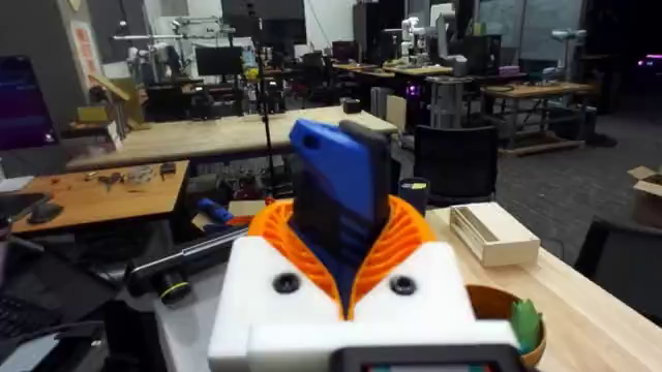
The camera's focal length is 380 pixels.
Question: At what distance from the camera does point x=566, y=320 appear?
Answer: I'd estimate 63 cm.

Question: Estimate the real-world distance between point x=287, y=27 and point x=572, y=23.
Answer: It comes to 363 cm.

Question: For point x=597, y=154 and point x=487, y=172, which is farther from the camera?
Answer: Point x=597, y=154 is further away.

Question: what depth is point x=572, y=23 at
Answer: I'd estimate 405 cm.

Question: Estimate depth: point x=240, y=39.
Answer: The depth is 543 cm.

